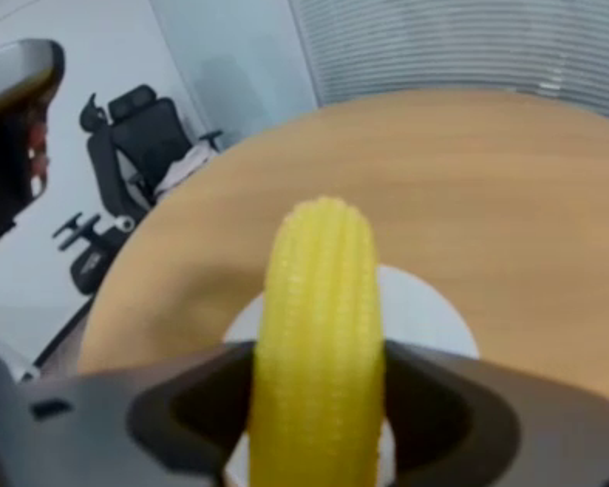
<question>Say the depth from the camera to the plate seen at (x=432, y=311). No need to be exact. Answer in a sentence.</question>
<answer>In this image, the depth of the plate seen at (x=432, y=311) is roughly 117mm.</answer>
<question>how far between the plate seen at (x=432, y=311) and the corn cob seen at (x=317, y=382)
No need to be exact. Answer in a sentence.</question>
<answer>The plate seen at (x=432, y=311) and the corn cob seen at (x=317, y=382) are 80mm apart.</answer>
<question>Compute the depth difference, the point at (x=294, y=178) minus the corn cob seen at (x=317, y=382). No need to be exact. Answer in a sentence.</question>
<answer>The extra depth of the point at (x=294, y=178) over the corn cob seen at (x=317, y=382) is 247mm.</answer>
